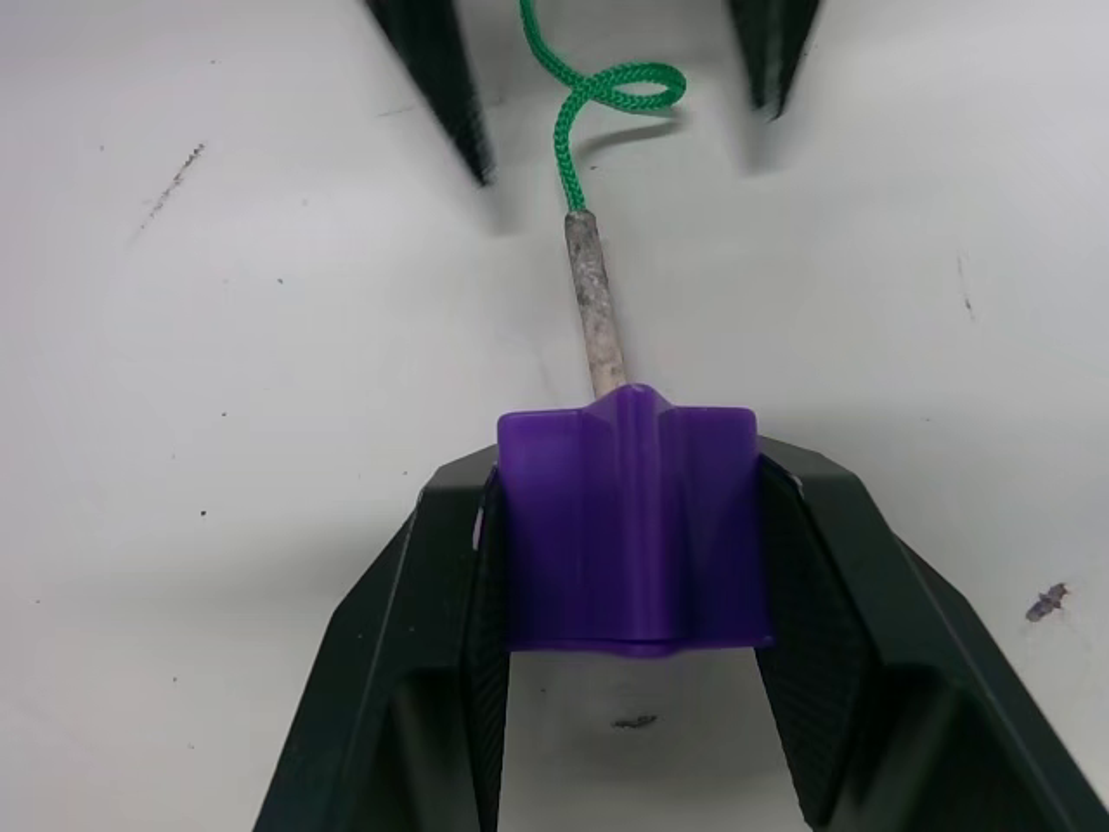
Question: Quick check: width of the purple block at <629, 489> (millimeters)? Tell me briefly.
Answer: Roughly 29 mm.

